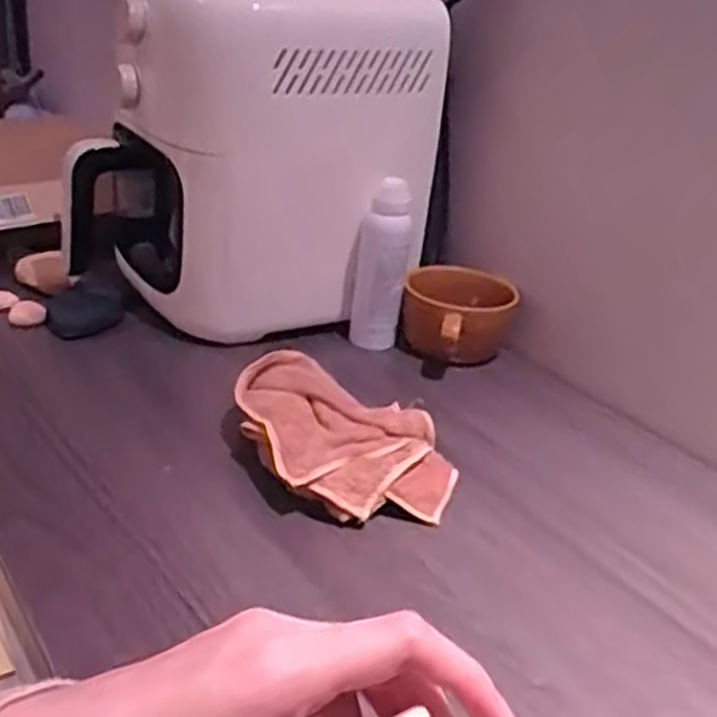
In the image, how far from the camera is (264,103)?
0.642m

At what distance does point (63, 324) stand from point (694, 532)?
53.7cm

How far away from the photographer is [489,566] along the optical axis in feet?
1.692

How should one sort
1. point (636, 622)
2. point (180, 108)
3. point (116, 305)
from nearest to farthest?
point (636, 622), point (180, 108), point (116, 305)

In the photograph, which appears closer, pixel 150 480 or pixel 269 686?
pixel 269 686

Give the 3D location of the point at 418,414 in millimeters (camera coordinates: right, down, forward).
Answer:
(44, 41, 604)

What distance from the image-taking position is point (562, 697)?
0.432m

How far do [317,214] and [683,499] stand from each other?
368 mm

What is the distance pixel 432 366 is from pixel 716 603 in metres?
0.309

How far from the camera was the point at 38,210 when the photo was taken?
0.833 m

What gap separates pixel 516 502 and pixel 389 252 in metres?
0.253

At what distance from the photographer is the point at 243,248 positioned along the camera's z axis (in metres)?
0.708

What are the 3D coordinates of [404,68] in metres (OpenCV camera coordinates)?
(0.037, -0.239, 0.685)

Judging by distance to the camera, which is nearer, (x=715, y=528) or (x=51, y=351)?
(x=715, y=528)

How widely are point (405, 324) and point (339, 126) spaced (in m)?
0.184

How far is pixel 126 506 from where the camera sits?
1.712 feet

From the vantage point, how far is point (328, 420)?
0.576 metres

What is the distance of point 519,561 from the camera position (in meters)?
0.527

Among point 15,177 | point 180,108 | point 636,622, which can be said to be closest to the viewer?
point 636,622

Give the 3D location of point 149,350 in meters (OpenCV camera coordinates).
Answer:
(-0.184, -0.007, 0.709)

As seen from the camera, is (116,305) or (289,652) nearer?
(289,652)

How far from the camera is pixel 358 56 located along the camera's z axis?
66.0 cm

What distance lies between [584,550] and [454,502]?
91 mm
